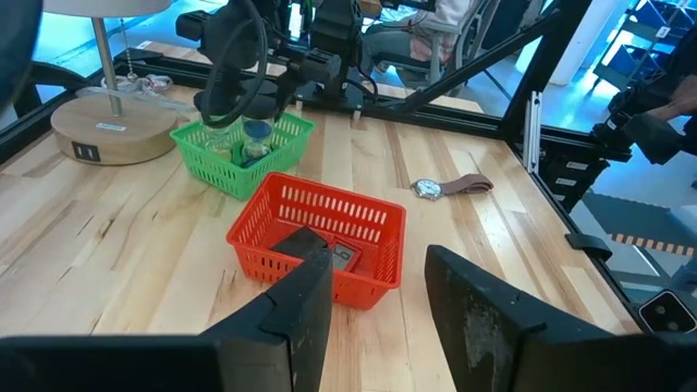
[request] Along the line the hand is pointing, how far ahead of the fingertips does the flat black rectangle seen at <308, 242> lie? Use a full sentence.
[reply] Only counting the approach direction, the flat black rectangle seen at <308, 242> is forward of the fingertip plane by 231 mm.
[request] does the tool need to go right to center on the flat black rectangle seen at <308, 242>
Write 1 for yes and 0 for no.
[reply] 0
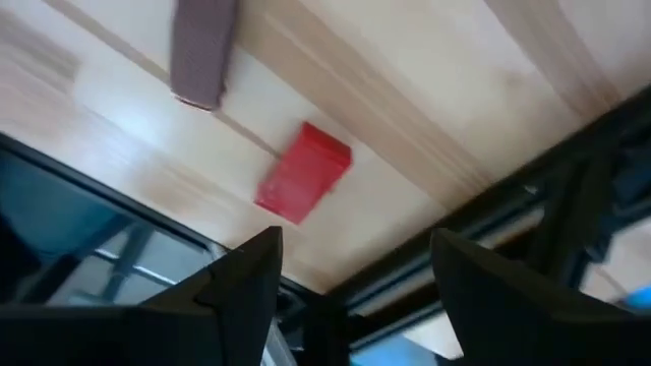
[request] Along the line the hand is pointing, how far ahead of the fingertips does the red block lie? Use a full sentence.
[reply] Only counting the approach direction, the red block is forward of the fingertip plane by 92 mm.
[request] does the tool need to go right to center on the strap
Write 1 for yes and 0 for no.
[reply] 0
